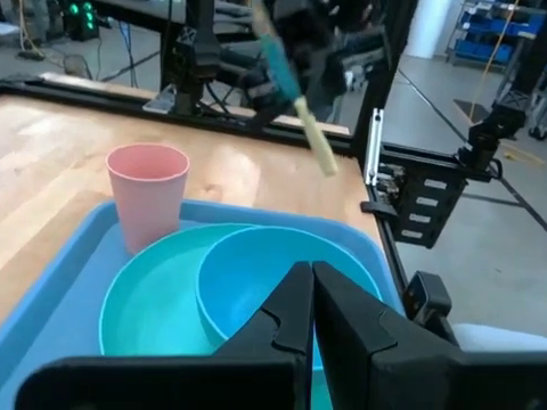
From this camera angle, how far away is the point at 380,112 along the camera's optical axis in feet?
2.33

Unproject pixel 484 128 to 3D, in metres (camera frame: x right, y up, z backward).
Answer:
(0.412, 0.150, -0.716)

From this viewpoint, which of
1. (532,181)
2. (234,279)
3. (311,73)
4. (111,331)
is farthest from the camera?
(532,181)

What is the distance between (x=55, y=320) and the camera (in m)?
0.33

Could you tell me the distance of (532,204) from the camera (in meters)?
2.76

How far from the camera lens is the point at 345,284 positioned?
0.09 metres

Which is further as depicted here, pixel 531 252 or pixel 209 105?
pixel 531 252

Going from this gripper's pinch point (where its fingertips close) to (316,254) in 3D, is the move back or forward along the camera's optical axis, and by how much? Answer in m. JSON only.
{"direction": "forward", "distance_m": 0.245}

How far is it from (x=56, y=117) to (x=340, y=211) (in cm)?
55.6

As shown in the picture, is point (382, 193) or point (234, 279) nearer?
point (234, 279)

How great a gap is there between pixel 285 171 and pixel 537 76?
0.45m

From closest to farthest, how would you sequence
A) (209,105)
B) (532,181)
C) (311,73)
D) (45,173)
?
(311,73) → (45,173) → (209,105) → (532,181)

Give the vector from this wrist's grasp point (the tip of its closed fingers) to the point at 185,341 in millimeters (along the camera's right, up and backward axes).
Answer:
(-89, -101, -218)

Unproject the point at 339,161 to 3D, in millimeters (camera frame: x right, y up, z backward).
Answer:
(132, 88, -745)

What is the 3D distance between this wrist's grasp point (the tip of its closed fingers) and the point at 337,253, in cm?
24.3

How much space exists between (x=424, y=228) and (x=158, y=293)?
651 millimetres

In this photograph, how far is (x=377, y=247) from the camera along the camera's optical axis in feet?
1.54

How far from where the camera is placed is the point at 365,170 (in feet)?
2.29

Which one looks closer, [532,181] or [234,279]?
[234,279]

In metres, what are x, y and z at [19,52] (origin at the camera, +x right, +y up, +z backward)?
(-2.684, 1.610, -3.876)

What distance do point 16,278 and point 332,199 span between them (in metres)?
0.44

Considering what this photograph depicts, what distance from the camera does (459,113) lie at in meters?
4.48

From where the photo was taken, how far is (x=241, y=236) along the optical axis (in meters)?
0.34

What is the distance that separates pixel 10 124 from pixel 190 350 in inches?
22.38

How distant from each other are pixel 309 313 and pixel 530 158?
4.41 m

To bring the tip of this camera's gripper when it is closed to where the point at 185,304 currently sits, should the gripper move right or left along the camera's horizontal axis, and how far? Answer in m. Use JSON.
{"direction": "left", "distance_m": 0.096}

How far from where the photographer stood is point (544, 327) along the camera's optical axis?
1665 millimetres
